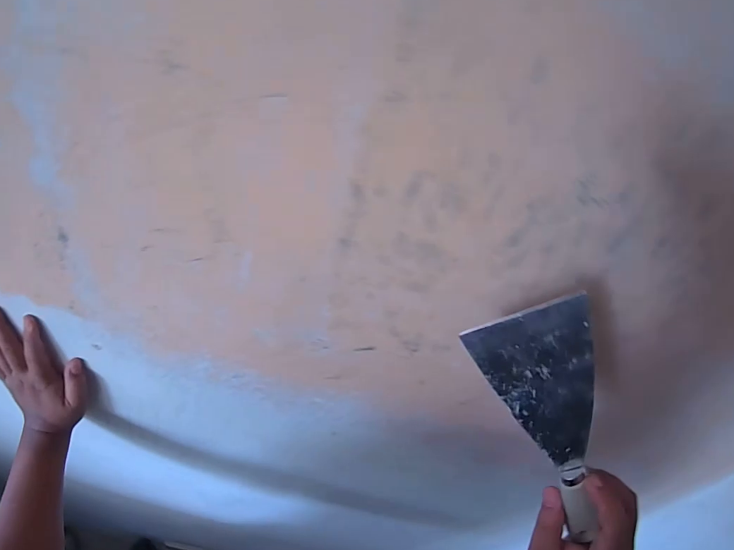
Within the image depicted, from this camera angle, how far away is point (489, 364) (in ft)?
0.772

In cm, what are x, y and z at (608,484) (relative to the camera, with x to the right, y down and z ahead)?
(16.4, 12.7, 22.9)

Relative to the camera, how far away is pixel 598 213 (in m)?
0.217

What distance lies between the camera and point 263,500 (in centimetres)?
59.3

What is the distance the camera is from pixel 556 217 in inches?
8.74

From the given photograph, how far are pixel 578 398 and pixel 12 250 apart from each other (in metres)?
0.381

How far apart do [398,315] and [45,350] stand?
0.307 m

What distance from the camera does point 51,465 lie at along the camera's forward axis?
1.029 feet

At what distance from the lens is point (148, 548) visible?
38.96 inches

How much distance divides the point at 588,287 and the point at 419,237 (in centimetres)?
11.9

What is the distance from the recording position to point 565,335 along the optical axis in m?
0.215

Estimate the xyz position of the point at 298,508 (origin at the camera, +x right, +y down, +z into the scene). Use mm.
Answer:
(-102, 367, 610)

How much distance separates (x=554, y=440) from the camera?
9.42 inches

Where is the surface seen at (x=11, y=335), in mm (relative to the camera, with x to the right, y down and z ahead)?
(-309, 42, 286)

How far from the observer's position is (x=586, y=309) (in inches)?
8.11
